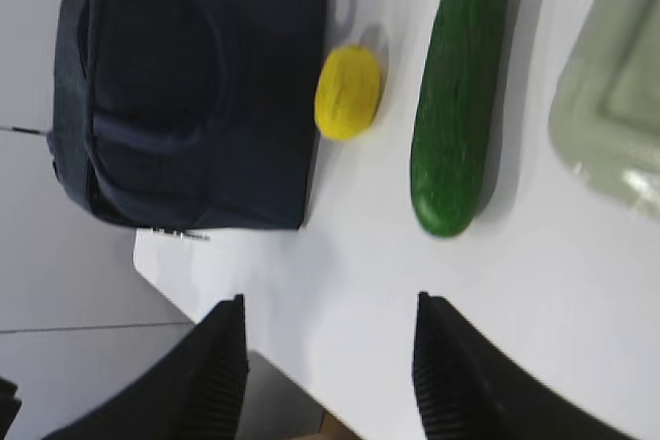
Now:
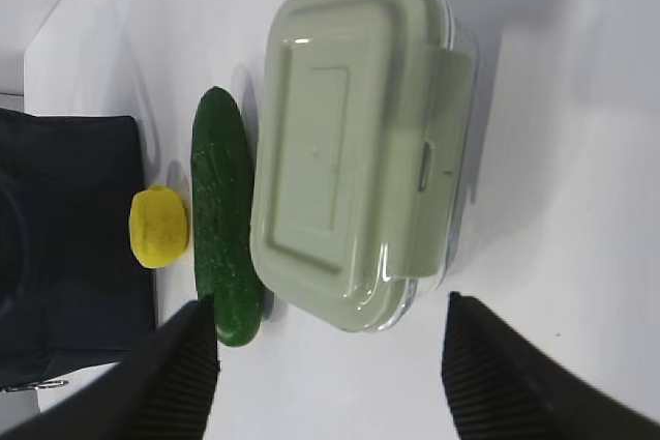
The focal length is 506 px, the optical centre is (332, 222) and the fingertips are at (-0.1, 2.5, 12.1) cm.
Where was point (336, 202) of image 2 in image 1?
out of view
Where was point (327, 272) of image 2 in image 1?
out of view
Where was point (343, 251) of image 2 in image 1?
out of view
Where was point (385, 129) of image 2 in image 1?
out of view
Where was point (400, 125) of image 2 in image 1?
out of view
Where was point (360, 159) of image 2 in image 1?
out of view
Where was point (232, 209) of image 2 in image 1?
[476, 80]
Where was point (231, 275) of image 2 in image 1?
[460, 157]
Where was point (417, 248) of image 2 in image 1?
out of view
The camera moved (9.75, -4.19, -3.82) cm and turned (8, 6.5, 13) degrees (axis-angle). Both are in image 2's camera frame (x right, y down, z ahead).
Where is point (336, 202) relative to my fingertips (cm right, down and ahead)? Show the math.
Same point in image 1: out of view, so can't triangulate
Depth ≈ 20.6 cm
Right of the camera = (x - centre x) × depth / focal length = (336 - 332) × 20.6 / 506 = 0.2 cm
Down from the camera = (y - centre y) × depth / focal length = (202 - 222) × 20.6 / 506 = -0.8 cm
From the fingertips = (right, down, depth) - fingertips = (0.2, -0.8, 20.6) - (-0.1, 2.5, 12.1) = (0.3, -3.3, 8.5) cm
Would the fingertips close on that exact spot? no
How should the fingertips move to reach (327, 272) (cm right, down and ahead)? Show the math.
Same point in image 1: out of view, so can't triangulate
Depth ≈ 21.0 cm
Right of the camera = (x - centre x) × depth / focal length = (327 - 332) × 21.0 / 506 = -0.2 cm
Down from the camera = (y - centre y) × depth / focal length = (272 - 222) × 21.0 / 506 = 2.1 cm
From the fingertips = (right, down, depth) - fingertips = (-0.2, 2.1, 21.0) - (-0.1, 2.5, 12.1) = (-0.1, -0.4, 8.9) cm
Would the fingertips close on that exact spot? no
